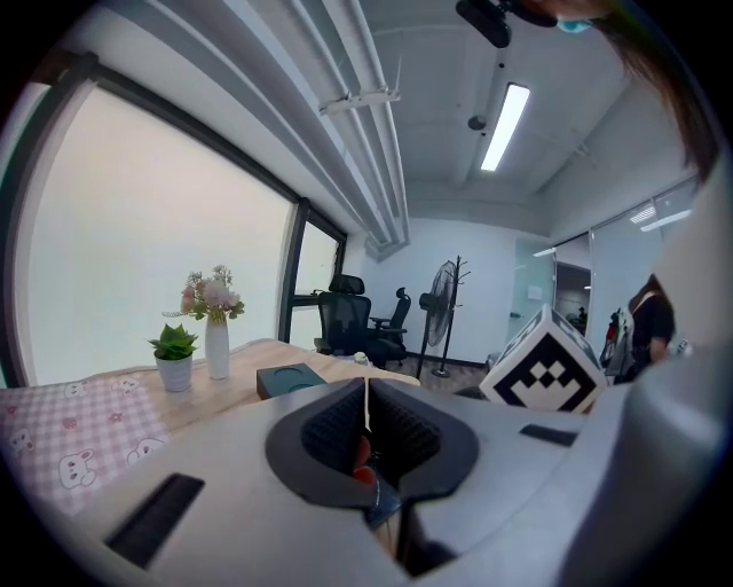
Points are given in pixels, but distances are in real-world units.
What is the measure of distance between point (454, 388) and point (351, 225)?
2.427 meters

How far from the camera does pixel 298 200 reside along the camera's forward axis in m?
1.345

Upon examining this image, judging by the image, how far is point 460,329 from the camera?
2699mm

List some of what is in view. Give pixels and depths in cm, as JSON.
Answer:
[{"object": "container", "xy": [291, 381], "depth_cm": 40.2}]

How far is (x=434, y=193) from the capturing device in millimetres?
2933

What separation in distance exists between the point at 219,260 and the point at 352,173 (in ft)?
4.023

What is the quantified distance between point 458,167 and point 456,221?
0.935m

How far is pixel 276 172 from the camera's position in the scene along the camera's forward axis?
3.245ft

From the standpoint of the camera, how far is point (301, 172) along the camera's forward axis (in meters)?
0.997

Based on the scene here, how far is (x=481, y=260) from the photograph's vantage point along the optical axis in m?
2.654

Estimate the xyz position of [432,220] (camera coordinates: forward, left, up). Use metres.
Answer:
(2.929, -1.229, 1.337)

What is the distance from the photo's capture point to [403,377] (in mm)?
660

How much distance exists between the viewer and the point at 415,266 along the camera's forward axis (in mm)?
2974

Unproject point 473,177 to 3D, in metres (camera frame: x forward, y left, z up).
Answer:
(2.638, -2.076, 2.235)

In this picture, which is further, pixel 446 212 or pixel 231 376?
pixel 446 212

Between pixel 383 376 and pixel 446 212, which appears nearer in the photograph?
pixel 383 376

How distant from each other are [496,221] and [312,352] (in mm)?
3586

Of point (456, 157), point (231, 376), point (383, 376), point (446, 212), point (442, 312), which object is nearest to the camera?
point (231, 376)
